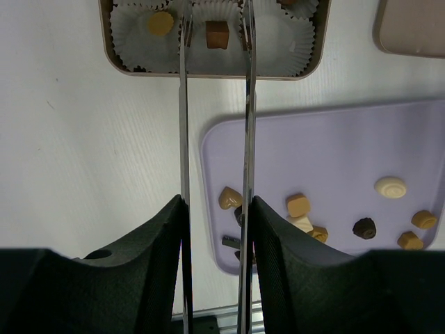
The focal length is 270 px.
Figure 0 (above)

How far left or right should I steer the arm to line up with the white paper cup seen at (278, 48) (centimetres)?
right 6.1cm
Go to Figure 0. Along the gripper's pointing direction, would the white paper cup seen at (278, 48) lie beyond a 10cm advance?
yes
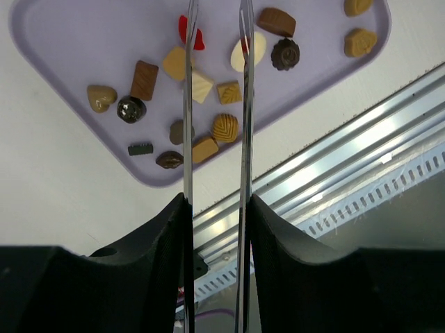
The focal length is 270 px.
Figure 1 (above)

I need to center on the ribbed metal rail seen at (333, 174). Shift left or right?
right
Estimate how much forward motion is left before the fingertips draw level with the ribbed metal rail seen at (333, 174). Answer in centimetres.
around 12.9cm
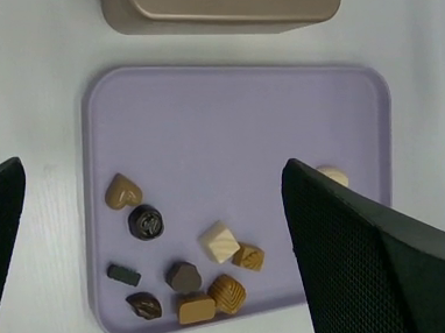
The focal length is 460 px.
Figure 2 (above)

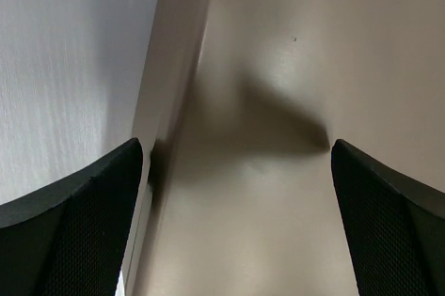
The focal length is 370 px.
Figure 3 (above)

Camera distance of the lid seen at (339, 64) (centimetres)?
around 14.0cm
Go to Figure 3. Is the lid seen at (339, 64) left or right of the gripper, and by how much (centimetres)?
right 3.9cm
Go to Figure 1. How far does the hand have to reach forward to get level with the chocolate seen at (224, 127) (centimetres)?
around 13.3cm
